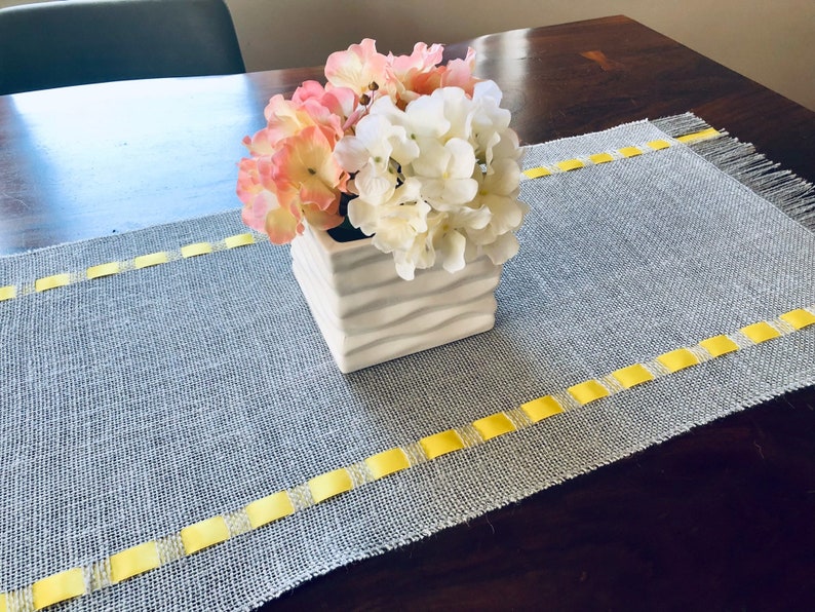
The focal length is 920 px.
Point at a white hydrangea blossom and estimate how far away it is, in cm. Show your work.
Pixel: (436, 178)
Endpoints: (387, 98), (471, 260)
Apparent size = √((471 − 387)² + (260 − 98)²) = 182 px
True size ≈ 11.6 cm
Distance from the camera = focal length × true size ÷ apparent size = 920 × 11.6 ÷ 182 = 58.6 cm
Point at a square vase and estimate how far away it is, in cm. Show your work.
Pixel: (388, 301)
Endpoints: (300, 287), (493, 317)
Apparent size = √((493 − 300)² + (317 − 287)²) = 195 px
True size ≈ 14.1 cm
Distance from the camera = focal length × true size ÷ apparent size = 920 × 14.1 ÷ 195 = 66.5 cm
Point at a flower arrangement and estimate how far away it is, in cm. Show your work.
Pixel: (389, 160)
Endpoints: (245, 144), (518, 173)
Apparent size = √((518 − 245)² + (173 − 144)²) = 275 px
True size ≈ 17.7 cm
Distance from the camera = focal length × true size ÷ apparent size = 920 × 17.7 ÷ 275 = 59.2 cm
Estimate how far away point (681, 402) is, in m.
0.65
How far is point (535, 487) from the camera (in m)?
0.60
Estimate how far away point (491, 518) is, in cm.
58.1
